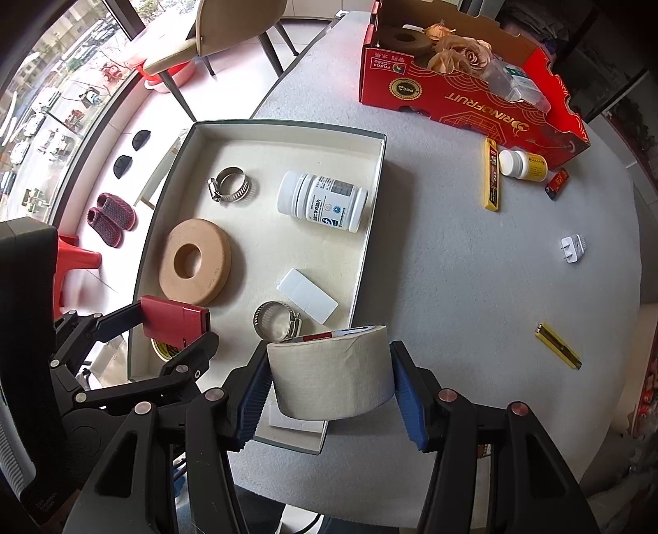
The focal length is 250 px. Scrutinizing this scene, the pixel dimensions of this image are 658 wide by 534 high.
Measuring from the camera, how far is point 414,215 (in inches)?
8.73

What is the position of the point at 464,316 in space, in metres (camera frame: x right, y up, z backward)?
(0.124, -0.033, -0.212)

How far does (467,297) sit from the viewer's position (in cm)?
21.4

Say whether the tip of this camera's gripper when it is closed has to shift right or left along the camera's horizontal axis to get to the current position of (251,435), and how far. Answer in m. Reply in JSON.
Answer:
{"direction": "left", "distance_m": 0.029}

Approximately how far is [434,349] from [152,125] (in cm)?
140.5

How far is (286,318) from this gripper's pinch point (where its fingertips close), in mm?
90

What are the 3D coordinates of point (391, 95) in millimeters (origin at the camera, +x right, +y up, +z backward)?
(63, 196, -210)

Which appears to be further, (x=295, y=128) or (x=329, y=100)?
(x=329, y=100)

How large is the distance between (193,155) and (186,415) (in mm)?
259

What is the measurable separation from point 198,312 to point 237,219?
106 mm

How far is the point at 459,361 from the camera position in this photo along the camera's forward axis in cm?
20.8

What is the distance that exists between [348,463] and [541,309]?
262mm

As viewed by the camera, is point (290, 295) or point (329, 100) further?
point (329, 100)

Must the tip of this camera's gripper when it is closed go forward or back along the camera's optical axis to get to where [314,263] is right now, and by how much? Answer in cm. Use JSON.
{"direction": "forward", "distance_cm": 8.5}

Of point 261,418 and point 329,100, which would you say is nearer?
point 261,418

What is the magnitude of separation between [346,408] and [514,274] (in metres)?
0.235

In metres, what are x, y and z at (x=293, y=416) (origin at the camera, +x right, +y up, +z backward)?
(-0.015, -0.051, -0.085)

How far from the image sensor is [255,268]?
0.700 ft

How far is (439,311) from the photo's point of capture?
213 millimetres

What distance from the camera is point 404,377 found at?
8.7 centimetres

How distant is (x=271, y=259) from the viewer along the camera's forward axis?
214 millimetres

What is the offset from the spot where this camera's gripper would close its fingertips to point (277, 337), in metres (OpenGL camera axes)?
(-0.048, -0.012, -0.079)

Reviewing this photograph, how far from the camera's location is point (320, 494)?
0.195 meters

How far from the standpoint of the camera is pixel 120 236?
0.753 metres

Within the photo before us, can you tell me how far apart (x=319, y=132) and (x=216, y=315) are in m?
0.191
